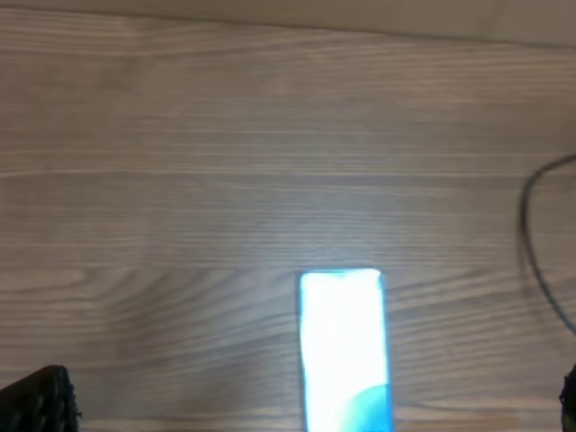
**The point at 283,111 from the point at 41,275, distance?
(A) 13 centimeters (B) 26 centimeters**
B

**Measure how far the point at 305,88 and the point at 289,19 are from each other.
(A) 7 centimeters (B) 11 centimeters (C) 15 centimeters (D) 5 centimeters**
A

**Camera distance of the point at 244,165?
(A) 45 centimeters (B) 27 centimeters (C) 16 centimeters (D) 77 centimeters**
A

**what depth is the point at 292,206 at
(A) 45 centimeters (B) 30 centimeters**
A

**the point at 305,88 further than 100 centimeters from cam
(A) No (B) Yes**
A

